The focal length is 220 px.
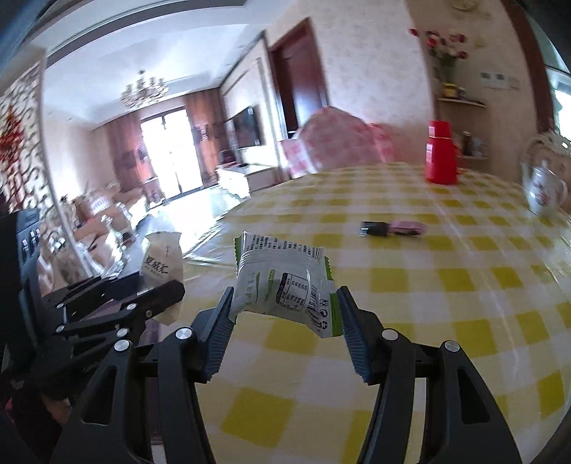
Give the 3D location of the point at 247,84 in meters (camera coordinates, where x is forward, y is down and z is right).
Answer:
(2.999, -2.558, -0.662)

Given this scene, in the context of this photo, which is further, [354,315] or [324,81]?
[324,81]

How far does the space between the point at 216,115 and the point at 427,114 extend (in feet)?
16.332

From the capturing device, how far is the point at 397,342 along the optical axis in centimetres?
6.7

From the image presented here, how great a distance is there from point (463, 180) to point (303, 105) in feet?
6.850

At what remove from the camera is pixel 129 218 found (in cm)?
296.5

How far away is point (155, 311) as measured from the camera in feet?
0.430

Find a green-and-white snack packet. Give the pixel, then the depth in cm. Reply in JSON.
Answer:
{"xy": [282, 282], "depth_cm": 10.9}

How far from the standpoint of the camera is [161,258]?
0.529 ft

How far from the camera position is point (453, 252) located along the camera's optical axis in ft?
1.034

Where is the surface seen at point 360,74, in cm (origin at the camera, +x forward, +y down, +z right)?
(128.3, -125.0, 56.6)

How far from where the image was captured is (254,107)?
307.4cm

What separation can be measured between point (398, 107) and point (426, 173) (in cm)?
82.6

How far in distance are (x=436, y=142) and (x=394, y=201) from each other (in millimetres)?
334

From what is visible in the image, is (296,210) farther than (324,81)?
No

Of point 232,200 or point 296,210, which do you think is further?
point 232,200

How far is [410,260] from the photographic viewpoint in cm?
33.0

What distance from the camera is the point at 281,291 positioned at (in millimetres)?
106
